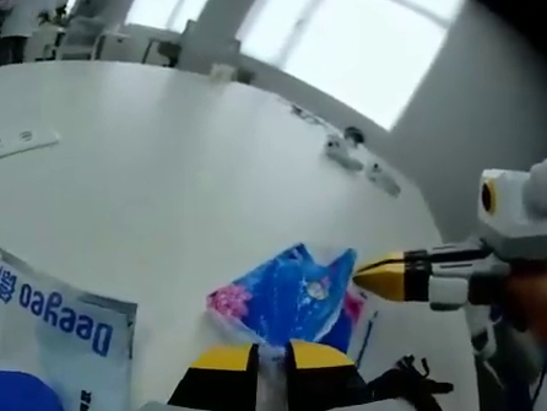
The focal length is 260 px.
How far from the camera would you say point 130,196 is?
8.06 inches

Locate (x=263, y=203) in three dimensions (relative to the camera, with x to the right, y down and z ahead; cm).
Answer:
(-1.2, -0.3, 30.5)

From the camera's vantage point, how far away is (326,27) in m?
1.84

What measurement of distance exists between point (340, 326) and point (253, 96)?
3.368 ft

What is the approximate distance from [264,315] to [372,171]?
710mm

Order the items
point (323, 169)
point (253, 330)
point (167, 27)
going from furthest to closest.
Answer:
point (167, 27)
point (323, 169)
point (253, 330)

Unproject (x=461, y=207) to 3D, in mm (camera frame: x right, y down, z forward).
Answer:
(1492, -22, 1671)

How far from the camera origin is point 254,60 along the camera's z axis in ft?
7.20

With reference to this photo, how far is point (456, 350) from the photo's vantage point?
23.9 centimetres

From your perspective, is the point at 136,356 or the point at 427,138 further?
the point at 427,138

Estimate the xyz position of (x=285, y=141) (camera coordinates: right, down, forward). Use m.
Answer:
(0.028, -0.150, 0.600)

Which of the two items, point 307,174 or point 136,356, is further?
point 307,174

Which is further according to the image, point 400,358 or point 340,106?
point 340,106

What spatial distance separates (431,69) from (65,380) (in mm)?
2308

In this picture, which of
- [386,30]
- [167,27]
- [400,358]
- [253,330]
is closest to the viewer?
[253,330]

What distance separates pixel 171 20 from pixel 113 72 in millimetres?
2835

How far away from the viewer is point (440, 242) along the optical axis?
2.058 ft

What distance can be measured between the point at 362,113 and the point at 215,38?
1.28 meters

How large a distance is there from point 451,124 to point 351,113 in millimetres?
828

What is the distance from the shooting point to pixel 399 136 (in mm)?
1823

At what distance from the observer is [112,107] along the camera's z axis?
13.71 inches

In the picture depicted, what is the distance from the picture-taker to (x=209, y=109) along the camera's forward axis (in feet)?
1.81

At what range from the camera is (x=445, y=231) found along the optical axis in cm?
176.9
